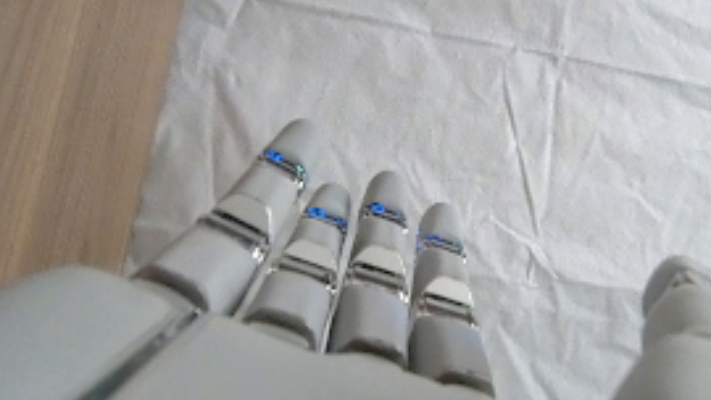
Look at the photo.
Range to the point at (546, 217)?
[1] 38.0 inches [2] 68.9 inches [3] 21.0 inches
3
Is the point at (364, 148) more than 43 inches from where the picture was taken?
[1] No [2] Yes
1
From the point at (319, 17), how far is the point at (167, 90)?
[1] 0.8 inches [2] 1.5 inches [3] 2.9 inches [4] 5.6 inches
4
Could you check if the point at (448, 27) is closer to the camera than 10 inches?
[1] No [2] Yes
1
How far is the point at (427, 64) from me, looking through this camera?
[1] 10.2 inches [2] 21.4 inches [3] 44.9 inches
2
